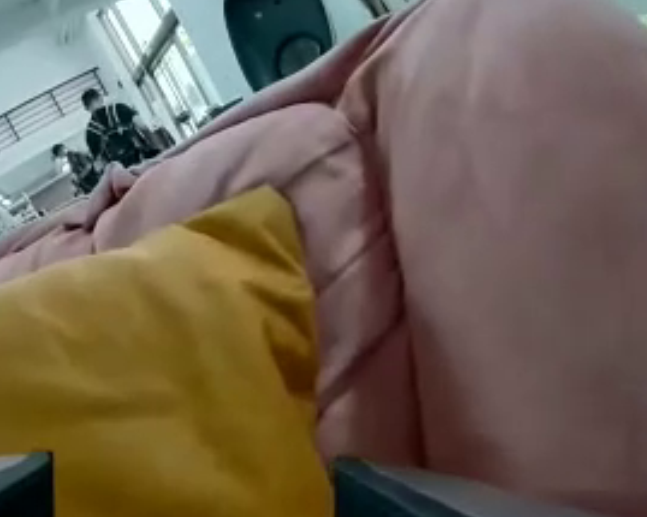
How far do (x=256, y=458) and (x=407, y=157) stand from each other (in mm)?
153

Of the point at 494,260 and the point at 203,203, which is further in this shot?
the point at 203,203

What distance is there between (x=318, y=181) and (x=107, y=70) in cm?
680.5

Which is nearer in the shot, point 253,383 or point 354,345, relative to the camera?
point 253,383

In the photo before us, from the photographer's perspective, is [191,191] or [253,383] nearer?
[253,383]

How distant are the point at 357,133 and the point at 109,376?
0.174 meters

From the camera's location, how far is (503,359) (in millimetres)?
148

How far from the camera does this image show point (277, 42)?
3.472 feet

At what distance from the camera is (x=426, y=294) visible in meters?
0.183

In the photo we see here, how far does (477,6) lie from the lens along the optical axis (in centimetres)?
16.0

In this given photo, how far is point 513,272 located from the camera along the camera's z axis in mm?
145

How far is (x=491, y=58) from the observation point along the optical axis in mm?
150

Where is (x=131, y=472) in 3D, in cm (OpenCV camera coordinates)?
(-6.3, 7.8, 10.4)

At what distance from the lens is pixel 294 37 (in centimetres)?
104.2

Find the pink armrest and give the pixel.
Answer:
(588, 265)

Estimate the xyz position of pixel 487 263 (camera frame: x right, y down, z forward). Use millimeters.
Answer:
(67, 1, 155)

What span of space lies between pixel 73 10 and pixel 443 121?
4109 millimetres

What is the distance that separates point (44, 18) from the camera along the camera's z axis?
2.391 metres
